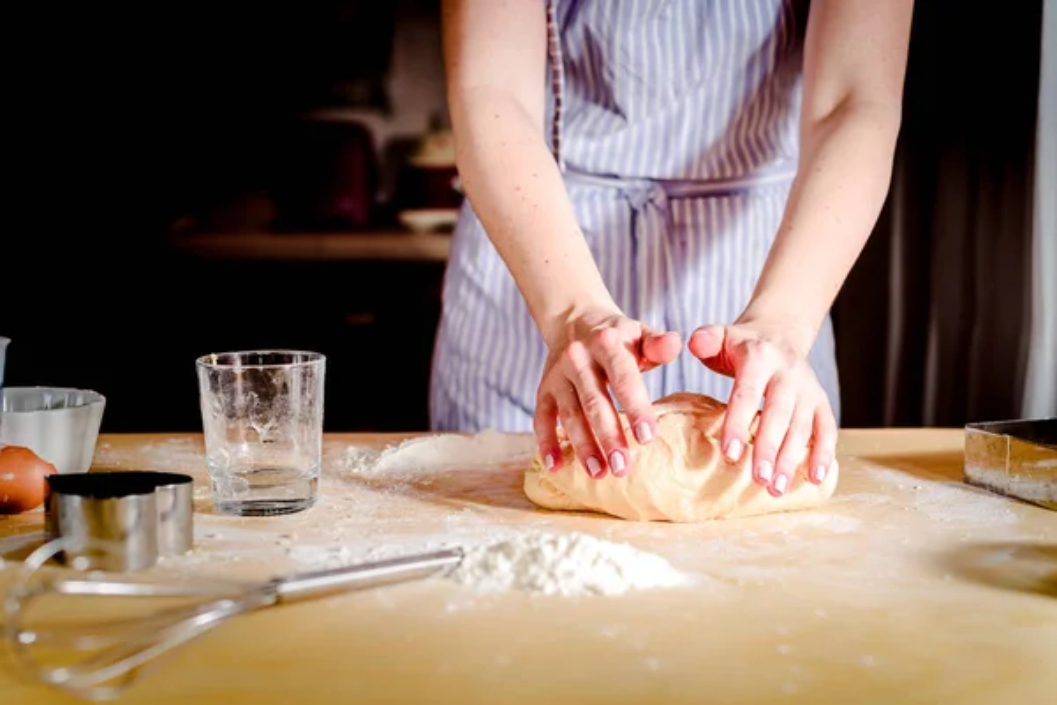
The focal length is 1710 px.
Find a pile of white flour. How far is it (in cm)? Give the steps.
Pixel: (564, 566)
Edge pixels: (458, 564), (687, 578)
Size in the image = sqrt((687 - 458)^2 + (578 - 564)^2) = 229 px
Physical size ≈ 12.3 cm
Depth = focal length * physical size / size in the image = 1710 * 12.3 / 229 = 91.8 cm
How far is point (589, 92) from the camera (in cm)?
140.9
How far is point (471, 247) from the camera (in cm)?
145.2
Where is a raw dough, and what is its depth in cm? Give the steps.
Pixel: (673, 474)
Edge pixels: (525, 478), (835, 474)
Size in the image = sqrt((835 - 525)^2 + (478 - 474)^2) = 310 px
Physical size ≈ 19.0 cm
Depth = focal length * physical size / size in the image = 1710 * 19.0 / 310 = 104.8 cm
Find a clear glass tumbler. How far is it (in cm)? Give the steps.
Pixel: (263, 429)
Edge pixels: (259, 351), (266, 515)
Size in the image = sqrt((266 - 259)^2 + (515 - 351)^2) = 164 px
Physical size ≈ 10.1 cm
Depth = focal length * physical size / size in the image = 1710 * 10.1 / 164 = 105.3 cm
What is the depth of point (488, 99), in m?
1.266
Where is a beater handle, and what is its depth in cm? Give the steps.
Pixel: (363, 575)
Edge pixels: (273, 593), (462, 556)
Size in the image = sqrt((462 - 273)^2 + (593 - 556)^2) = 193 px
Physical size ≈ 10.2 cm
Depth = focal length * physical size / size in the image = 1710 * 10.2 / 193 = 90.4 cm
